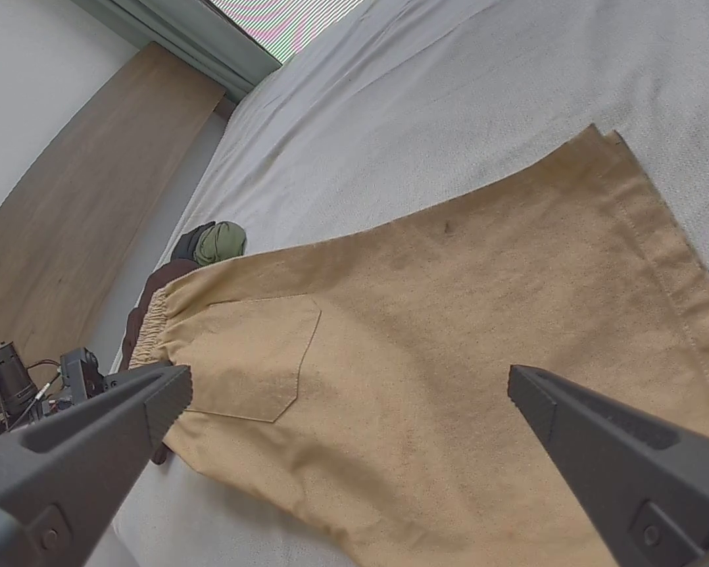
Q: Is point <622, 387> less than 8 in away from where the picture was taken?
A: Yes.
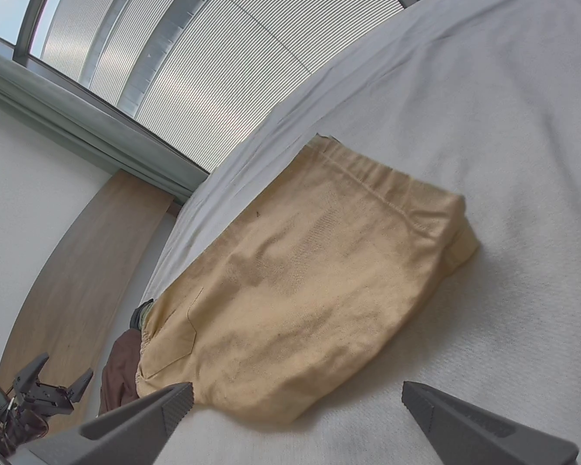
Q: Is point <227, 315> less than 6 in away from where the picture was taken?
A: No.
